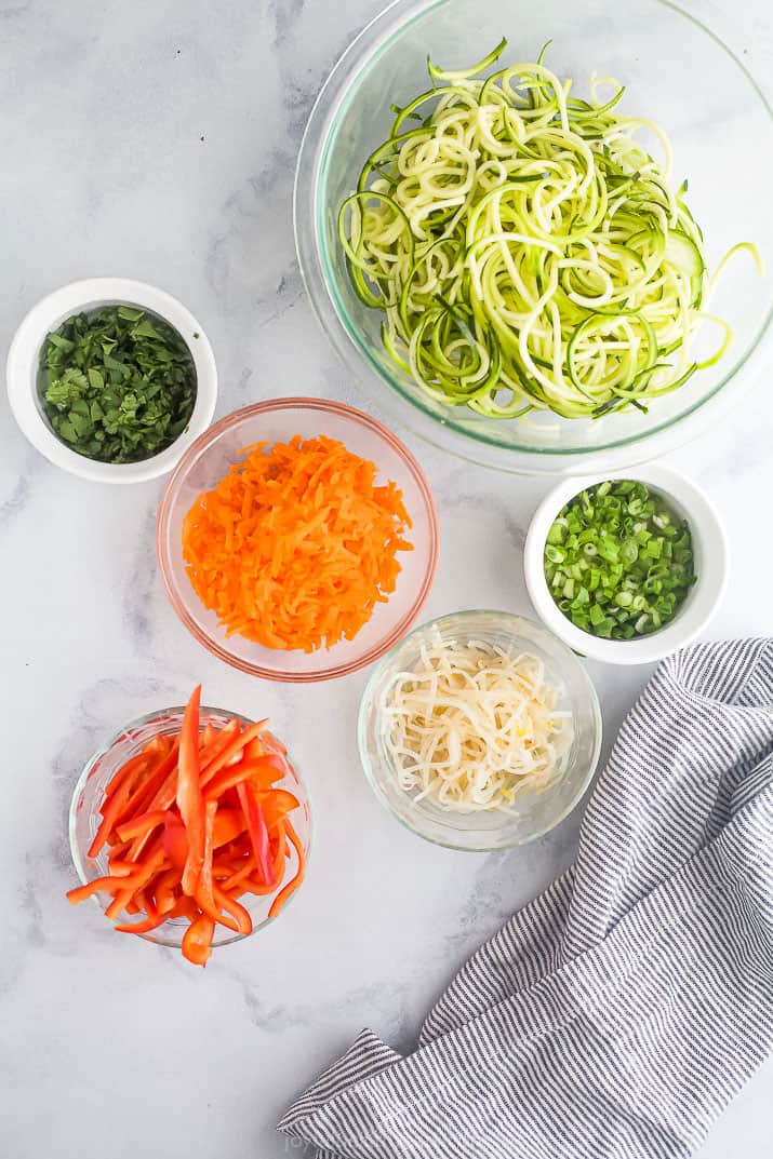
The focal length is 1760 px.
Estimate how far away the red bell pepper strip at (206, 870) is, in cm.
72.6
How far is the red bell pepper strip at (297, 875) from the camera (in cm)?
75.0
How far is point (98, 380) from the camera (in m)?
0.74
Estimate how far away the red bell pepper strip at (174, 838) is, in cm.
72.9
